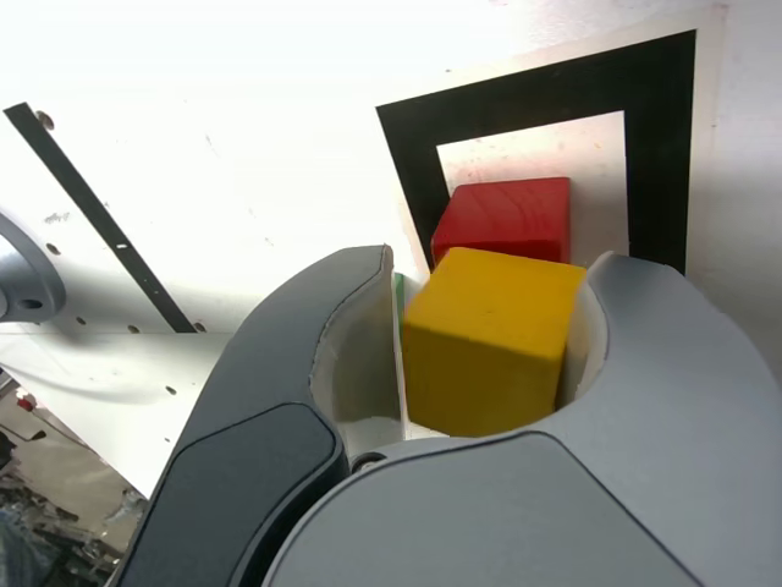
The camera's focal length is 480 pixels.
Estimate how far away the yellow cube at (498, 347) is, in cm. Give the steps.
Physical span: about 3.6 cm
Opposite edges: (403, 325), (561, 362)
Apparent span = sqrt((561 - 403)^2 + (362 - 325)^2) = 162 px
Depth = focal length * physical span / apparent span = 480 * 3.6 / 162 = 10.7 cm
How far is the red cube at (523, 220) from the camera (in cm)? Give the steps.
Physical span: about 4.0 cm
Opposite edges: (440, 221), (568, 220)
Apparent span = sqrt((568 - 440)^2 + (221 - 220)^2) = 128 px
Depth = focal length * physical span / apparent span = 480 * 4.0 / 128 = 15.0 cm
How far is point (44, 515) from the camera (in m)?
4.14
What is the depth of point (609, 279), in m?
0.09
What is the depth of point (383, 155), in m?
0.18
